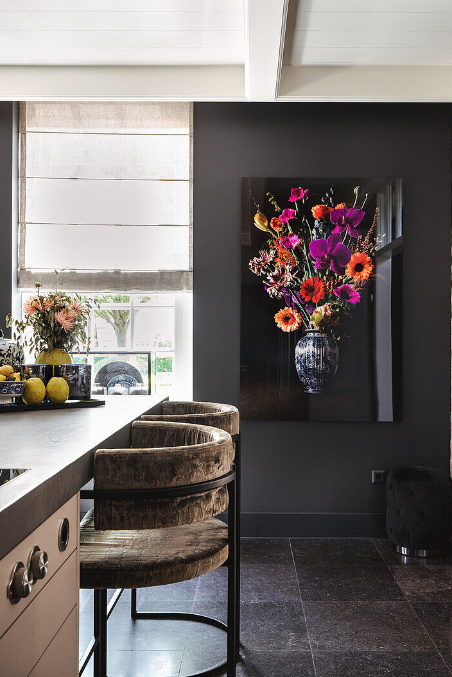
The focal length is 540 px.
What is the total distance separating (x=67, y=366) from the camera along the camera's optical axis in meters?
2.28

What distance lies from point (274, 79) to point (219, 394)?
6.28 ft

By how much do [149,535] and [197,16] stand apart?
2443 mm

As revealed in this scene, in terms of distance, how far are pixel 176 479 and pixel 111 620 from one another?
1.53m

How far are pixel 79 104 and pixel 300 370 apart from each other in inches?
90.8

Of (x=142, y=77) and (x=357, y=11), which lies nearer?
(x=357, y=11)

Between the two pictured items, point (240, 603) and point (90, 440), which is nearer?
point (90, 440)

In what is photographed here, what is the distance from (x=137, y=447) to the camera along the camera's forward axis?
1729 mm

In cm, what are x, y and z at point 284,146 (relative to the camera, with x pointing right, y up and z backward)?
(39, 127, -357)

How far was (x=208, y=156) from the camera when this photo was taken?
3.58 metres

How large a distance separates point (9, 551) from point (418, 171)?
3.45 metres

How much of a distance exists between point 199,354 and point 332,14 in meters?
2.04

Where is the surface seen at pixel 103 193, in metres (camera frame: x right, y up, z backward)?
(-0.82, 0.97, -3.63)

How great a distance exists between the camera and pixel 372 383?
3.46m

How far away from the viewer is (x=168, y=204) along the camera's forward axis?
143 inches

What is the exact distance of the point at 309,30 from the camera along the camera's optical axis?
110 inches

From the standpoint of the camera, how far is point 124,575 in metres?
1.38

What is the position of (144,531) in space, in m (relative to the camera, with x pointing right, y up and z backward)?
(-0.25, -0.61, -1.69)

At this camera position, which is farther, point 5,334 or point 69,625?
point 5,334

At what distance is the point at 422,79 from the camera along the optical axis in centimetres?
322

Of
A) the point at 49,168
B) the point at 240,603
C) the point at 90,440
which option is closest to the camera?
the point at 90,440

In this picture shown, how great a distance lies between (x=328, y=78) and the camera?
10.6 ft

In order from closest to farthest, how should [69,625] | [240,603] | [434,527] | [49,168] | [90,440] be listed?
[69,625] < [90,440] < [240,603] < [434,527] < [49,168]
